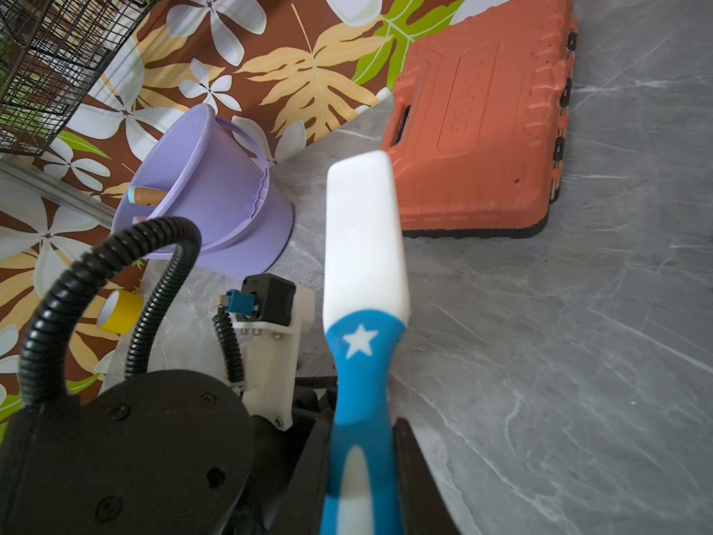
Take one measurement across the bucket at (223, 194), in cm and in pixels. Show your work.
True size ≈ 24.4 cm
Edges: (143, 162), (292, 219)
Apparent size = √((292 - 143)² + (219 - 162)²) = 160 px
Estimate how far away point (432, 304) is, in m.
0.304
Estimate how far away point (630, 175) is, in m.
0.251
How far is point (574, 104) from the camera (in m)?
0.306
